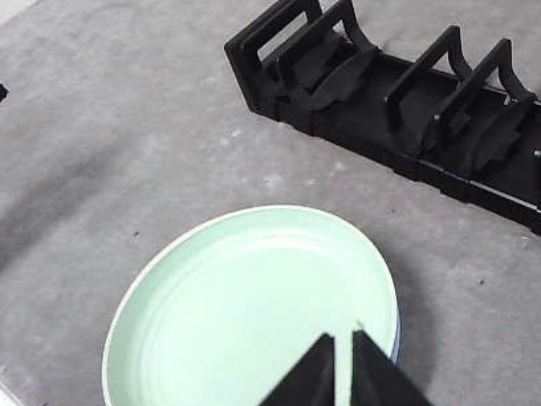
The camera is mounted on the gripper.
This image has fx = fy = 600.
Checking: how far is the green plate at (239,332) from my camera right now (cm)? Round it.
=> 43
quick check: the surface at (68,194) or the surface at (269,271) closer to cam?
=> surface at (269,271)
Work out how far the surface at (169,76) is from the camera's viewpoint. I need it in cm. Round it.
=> 70
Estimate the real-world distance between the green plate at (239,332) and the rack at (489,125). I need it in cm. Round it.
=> 26
